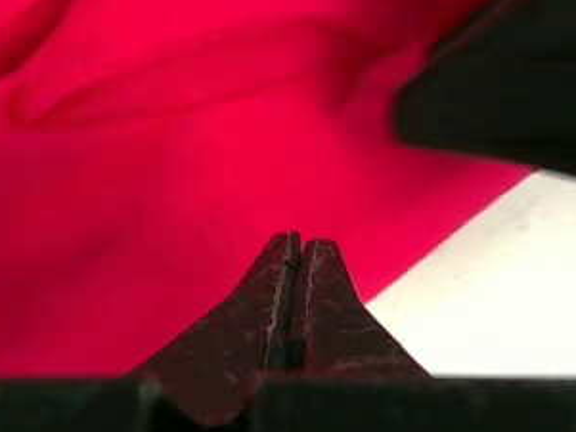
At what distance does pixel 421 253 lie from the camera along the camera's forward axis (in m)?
0.227

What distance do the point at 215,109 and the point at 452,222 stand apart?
0.087 metres

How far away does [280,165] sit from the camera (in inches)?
7.80

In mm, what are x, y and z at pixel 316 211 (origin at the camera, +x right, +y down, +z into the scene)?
(8, -2, 206)

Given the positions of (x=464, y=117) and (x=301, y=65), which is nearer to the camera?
(x=464, y=117)

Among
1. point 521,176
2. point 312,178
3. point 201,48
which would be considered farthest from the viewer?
point 521,176

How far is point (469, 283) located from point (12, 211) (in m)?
0.157

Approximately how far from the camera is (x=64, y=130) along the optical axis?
0.553ft

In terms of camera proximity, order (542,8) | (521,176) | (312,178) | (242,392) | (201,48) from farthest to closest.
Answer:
(521,176) > (312,178) > (201,48) > (542,8) > (242,392)

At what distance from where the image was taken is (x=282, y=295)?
11.1 cm

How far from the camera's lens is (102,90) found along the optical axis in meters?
0.168

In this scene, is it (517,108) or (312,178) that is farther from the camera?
(312,178)

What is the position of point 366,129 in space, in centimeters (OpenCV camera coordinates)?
(2.2, -2.4, 20.9)

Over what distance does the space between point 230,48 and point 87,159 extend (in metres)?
0.043

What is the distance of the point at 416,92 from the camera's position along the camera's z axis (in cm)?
17.6

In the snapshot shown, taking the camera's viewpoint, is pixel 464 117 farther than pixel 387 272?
No

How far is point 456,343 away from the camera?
0.866 ft

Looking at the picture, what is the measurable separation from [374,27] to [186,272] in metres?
0.083

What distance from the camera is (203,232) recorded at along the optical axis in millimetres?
190

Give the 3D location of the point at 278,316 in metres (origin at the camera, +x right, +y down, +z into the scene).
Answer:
(-0.001, 0.013, 0.103)

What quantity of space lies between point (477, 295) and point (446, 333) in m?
0.018

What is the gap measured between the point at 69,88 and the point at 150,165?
0.027 meters

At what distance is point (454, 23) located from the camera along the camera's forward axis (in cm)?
21.2
